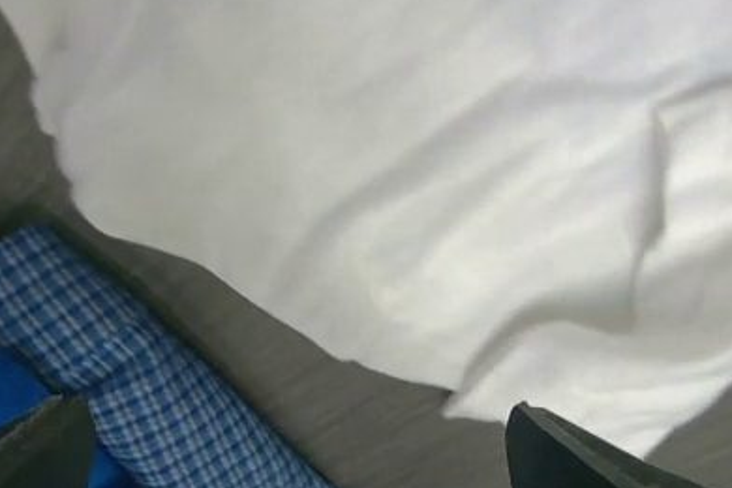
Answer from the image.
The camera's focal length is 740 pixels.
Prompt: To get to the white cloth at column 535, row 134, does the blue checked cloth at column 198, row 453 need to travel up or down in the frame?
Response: up

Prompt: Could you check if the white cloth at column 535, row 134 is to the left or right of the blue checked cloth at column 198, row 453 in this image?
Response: right

